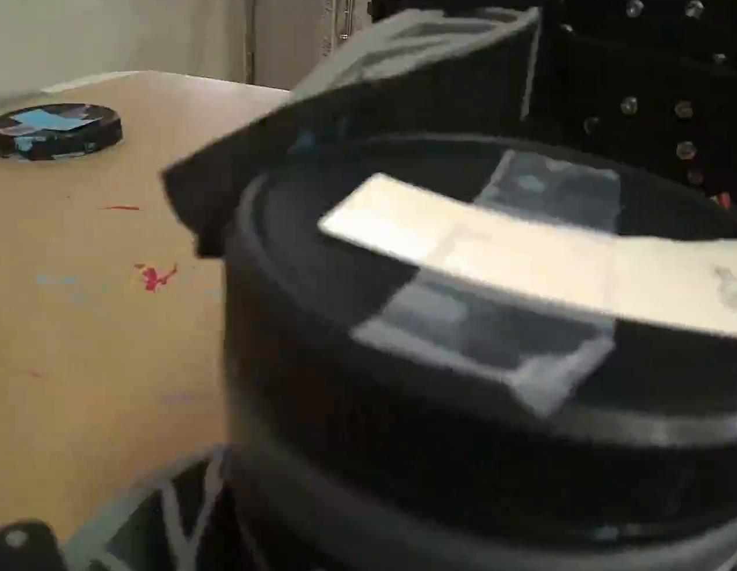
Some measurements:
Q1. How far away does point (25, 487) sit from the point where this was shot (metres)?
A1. 0.123 m.

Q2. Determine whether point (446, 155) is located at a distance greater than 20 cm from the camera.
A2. No.

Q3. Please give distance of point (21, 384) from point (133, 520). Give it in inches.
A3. 3.6 in.

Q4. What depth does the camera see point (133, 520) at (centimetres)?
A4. 8.3 cm.

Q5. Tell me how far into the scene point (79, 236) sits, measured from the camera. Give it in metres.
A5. 0.224 m.

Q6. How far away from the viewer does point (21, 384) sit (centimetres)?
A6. 15.2 cm.

